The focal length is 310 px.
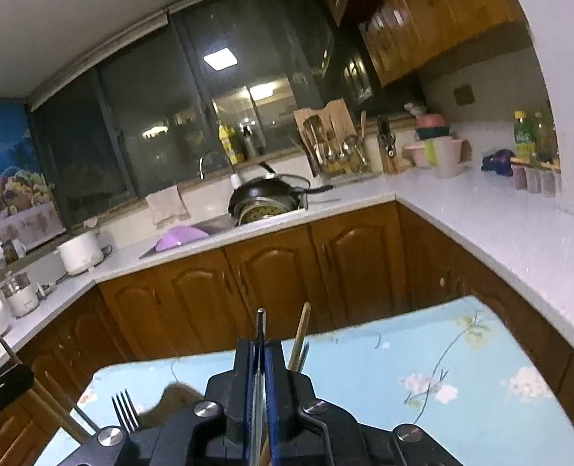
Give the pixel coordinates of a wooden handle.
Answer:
(301, 335)

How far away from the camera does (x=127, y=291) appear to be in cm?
129.5

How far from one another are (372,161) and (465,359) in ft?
4.264

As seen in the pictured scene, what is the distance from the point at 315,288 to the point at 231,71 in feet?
4.450

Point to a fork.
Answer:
(124, 410)

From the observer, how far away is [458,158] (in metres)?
1.180

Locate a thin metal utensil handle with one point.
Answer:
[258, 400]

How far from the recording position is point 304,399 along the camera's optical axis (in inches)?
3.04

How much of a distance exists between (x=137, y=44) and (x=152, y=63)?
0.664 ft

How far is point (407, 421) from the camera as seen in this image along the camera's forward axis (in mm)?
287

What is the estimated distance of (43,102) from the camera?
1672 mm

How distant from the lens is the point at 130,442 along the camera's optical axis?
55mm

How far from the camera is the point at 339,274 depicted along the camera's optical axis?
1222 millimetres

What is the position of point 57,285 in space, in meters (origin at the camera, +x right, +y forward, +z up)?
(-1.313, 1.407, -0.271)

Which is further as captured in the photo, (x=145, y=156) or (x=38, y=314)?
(x=145, y=156)

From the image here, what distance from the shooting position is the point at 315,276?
123.1 cm

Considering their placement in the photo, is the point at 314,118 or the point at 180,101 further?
the point at 180,101

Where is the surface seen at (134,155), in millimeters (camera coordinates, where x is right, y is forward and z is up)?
(-985, 1831, 536)

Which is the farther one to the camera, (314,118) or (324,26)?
(324,26)

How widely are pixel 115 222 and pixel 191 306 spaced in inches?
36.59
